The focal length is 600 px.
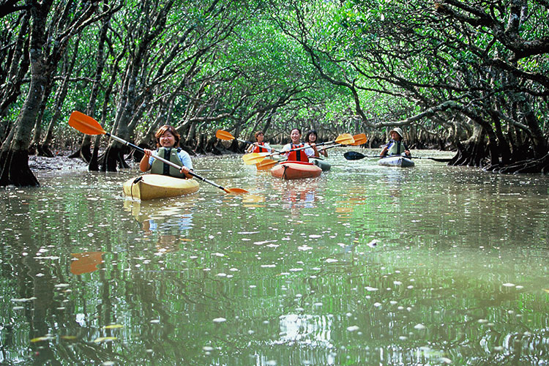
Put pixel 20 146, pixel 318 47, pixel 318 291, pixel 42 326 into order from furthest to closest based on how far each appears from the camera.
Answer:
pixel 318 47, pixel 20 146, pixel 318 291, pixel 42 326

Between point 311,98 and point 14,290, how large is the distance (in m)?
37.4

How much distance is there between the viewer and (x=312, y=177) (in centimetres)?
1509

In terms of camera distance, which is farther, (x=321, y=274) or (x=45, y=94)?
(x=45, y=94)

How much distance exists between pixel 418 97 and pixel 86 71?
1379 centimetres

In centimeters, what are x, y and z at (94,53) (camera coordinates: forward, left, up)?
(2239, 672, 483)

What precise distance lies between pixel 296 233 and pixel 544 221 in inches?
122

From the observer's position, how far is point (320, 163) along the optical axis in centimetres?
1795

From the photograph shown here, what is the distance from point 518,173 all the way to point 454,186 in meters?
4.16

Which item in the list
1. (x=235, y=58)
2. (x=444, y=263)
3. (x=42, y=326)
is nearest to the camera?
(x=42, y=326)

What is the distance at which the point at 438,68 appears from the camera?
679 inches

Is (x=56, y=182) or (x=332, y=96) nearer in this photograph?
(x=56, y=182)

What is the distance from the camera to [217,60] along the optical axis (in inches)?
1073

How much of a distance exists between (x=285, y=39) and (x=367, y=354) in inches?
985

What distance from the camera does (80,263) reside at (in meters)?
4.71

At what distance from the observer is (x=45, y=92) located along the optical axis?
1150 cm

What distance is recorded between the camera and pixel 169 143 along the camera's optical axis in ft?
34.2

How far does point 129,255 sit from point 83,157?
51.3 ft

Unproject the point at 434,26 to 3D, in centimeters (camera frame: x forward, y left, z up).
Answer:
(1207, -322, 315)

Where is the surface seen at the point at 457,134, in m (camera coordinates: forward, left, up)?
(27.44, -8.40, 2.23)

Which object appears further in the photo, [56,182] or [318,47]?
[318,47]

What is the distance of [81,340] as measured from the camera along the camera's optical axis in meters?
3.00

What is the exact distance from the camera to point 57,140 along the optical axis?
101 feet
